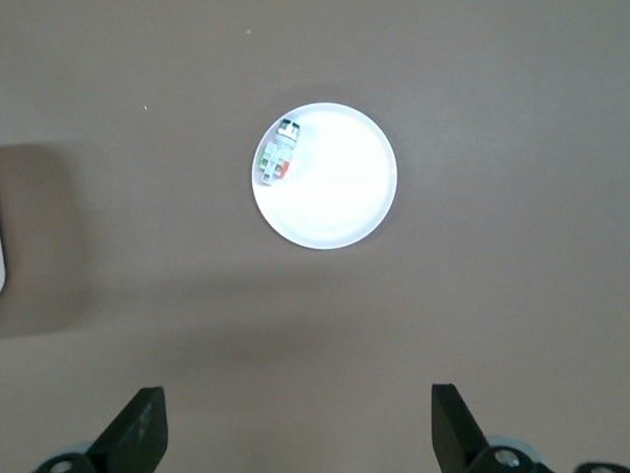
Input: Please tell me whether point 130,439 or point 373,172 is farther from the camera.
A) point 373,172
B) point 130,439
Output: A) point 373,172
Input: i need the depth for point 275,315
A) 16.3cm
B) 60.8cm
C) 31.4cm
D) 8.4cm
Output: B) 60.8cm
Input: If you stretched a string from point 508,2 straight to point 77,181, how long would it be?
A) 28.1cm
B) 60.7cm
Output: B) 60.7cm
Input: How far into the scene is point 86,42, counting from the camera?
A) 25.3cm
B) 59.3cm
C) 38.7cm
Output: B) 59.3cm
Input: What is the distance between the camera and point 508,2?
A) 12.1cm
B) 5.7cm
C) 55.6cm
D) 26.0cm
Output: C) 55.6cm
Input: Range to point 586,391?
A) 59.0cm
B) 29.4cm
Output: A) 59.0cm
